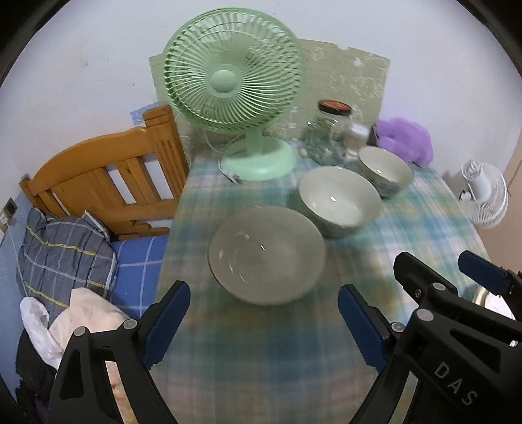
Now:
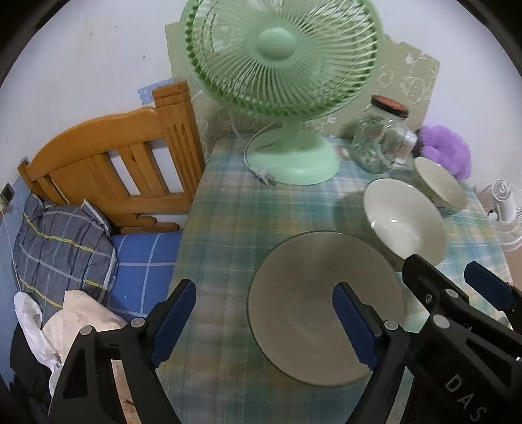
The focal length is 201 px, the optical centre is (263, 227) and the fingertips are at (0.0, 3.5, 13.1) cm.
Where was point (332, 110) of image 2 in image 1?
[275, 120]
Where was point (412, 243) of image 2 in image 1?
[353, 216]
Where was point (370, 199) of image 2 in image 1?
[309, 183]
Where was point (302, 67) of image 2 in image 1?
[245, 94]
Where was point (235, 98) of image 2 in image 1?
[203, 120]
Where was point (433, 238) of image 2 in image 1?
[370, 209]
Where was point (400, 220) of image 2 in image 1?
[341, 199]
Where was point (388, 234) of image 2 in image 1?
[329, 210]
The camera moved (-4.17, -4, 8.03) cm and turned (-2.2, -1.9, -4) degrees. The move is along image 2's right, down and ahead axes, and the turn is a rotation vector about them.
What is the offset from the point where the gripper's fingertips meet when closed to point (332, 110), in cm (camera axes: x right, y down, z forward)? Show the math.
Match in image 1: (275, 120)
Lens distortion: too large to triangulate
Depth by eye ~ 20.0 cm
Right of the camera ~ 8.3 cm
Down from the camera ~ -14.0 cm
From the fingertips = (right, down, depth) - fingertips = (8.3, -14.0, 20.0) - (0.0, 3.5, 13.1) = (8.3, -17.5, 6.9) cm
Between the fingers? no
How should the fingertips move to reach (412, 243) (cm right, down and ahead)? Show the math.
Match in image 1: (353, 216)
Lens distortion: too large to triangulate
Depth by eye ~ 21.5 cm
Right of the camera ~ 20.1 cm
Down from the camera ~ 2.2 cm
From the fingertips = (right, down, depth) - fingertips = (20.1, 2.2, 21.5) - (0.0, 3.5, 13.1) = (20.1, -1.3, 8.4) cm
Between the fingers? no
